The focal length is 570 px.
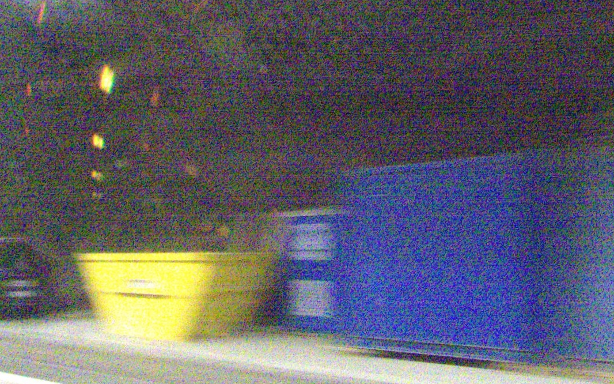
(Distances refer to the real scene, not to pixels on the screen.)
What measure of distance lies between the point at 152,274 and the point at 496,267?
621cm

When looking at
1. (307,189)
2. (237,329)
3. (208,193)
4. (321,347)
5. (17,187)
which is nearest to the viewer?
(321,347)

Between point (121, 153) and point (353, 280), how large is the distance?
9338 mm

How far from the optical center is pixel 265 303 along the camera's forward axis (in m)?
12.6

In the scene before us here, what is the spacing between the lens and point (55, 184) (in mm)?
18007

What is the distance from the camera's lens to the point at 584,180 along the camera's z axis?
6.49 m

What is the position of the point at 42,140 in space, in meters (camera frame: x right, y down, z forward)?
(-7.50, -1.34, 17.16)

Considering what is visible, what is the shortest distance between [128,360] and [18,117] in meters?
11.1

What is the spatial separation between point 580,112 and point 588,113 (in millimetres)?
121

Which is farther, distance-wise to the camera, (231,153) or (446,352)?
(231,153)

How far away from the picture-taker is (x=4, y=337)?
35.6 ft

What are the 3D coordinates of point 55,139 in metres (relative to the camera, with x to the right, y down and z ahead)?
(-6.97, -1.35, 16.79)

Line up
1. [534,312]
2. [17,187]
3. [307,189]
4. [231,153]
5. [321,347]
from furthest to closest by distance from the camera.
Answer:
[17,187] → [231,153] → [307,189] → [321,347] → [534,312]

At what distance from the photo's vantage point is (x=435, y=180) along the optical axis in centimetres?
769

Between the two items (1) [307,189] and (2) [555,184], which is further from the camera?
(1) [307,189]

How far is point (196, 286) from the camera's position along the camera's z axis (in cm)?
970

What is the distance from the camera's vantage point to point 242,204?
13736mm

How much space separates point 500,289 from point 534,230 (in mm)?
835

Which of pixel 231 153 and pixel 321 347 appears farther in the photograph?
pixel 231 153

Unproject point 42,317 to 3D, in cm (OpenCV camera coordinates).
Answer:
(-636, 295, 1415)

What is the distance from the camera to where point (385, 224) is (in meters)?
8.13

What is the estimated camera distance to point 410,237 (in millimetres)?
7869

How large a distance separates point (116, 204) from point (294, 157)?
6636 mm
